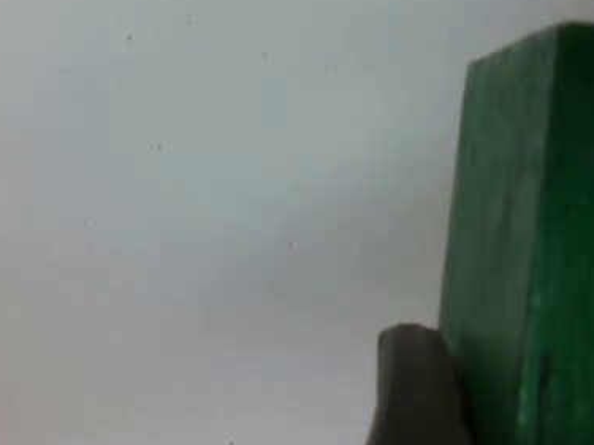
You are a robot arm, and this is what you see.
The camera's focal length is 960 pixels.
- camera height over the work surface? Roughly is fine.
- 31 cm
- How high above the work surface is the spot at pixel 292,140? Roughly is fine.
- 0 cm
